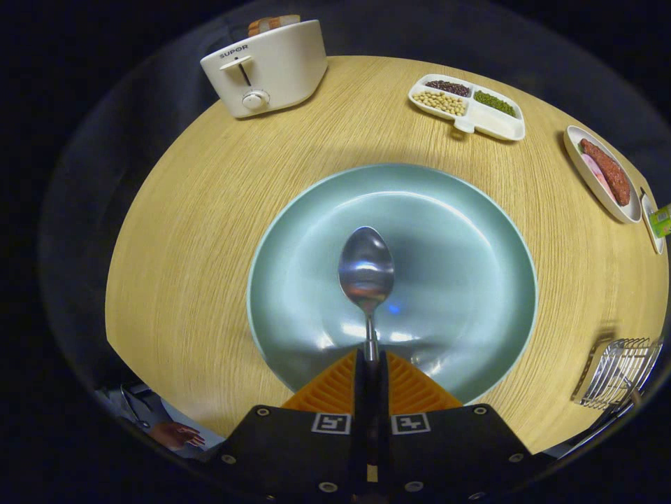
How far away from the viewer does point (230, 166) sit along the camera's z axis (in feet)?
0.775

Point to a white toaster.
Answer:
(265, 66)

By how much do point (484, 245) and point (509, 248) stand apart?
0.072 ft

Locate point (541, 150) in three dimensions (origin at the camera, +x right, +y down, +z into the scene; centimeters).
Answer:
(26.1, -16.3, 17.9)

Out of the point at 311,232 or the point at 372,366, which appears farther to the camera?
the point at 311,232

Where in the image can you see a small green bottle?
(670, 217)

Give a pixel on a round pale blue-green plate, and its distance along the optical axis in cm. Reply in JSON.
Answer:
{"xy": [472, 231], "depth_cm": 15.7}

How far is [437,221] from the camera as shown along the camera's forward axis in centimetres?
16.6

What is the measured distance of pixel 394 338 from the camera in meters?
0.151

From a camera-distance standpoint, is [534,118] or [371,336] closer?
[371,336]

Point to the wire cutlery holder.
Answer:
(618, 374)

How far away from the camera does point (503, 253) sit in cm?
14.3

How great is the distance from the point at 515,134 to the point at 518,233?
0.181m

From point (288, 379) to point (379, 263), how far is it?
112 mm

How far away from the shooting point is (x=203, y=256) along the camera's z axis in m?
0.206

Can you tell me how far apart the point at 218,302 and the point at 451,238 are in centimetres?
21.2

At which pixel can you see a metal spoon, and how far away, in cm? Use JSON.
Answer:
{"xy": [367, 269], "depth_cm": 14.8}

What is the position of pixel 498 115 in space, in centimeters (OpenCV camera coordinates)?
(20.1, -21.6, 19.1)

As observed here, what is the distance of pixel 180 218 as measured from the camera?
227 millimetres

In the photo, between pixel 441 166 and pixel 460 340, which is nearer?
pixel 460 340

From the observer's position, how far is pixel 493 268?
0.482 feet

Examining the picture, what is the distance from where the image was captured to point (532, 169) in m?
0.175
